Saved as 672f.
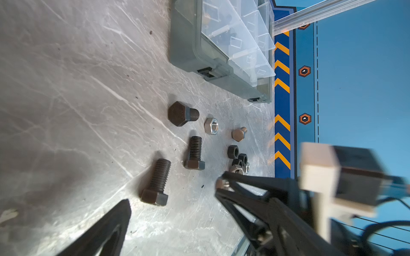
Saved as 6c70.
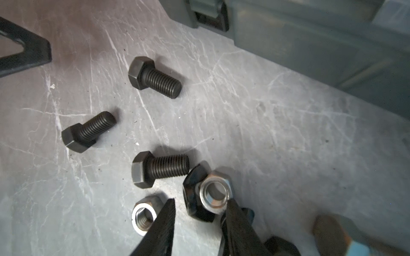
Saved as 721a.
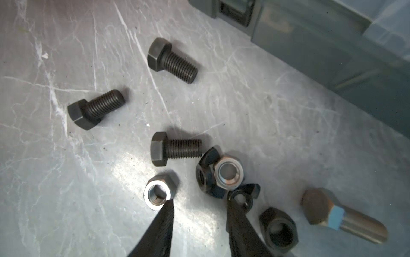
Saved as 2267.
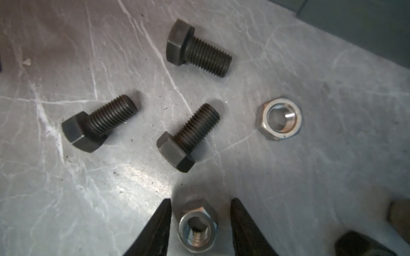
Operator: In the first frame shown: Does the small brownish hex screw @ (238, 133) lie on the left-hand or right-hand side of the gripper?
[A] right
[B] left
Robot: [A]
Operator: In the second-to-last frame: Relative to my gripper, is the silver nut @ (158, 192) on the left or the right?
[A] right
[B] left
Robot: [B]
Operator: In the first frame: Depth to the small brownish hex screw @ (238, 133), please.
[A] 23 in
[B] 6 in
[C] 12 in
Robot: [C]
